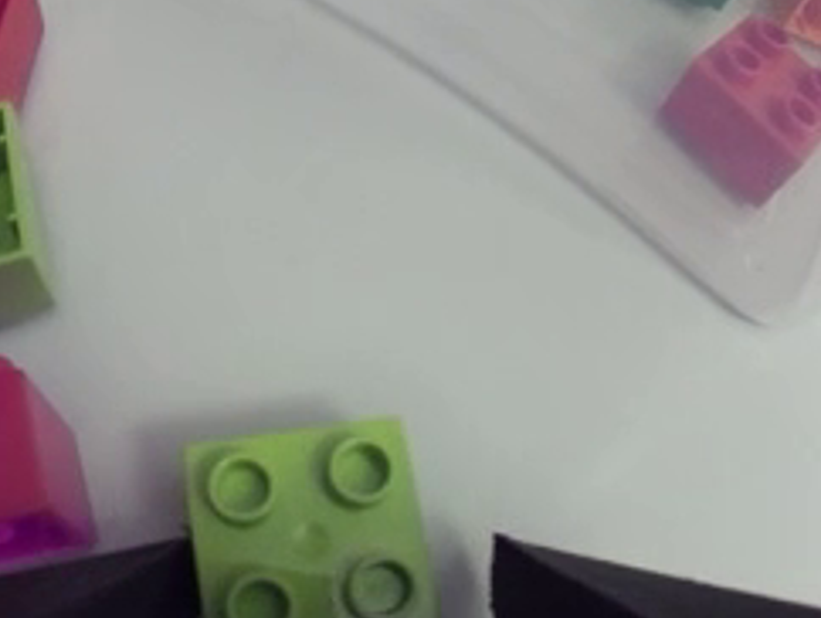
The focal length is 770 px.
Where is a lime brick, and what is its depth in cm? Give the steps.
Position in the image: (310, 538)
Opposite edges: (195, 558), (423, 525)
Size in pixels = sqrt((423 - 195)^2 + (558 - 525)^2) = 230 px
True size ≈ 3.1 cm
Distance = focal length * true size / size in pixels = 770 * 3.1 / 230 = 10.4 cm
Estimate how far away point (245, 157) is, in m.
0.143
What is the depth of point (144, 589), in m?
0.094
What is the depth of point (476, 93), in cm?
15.6
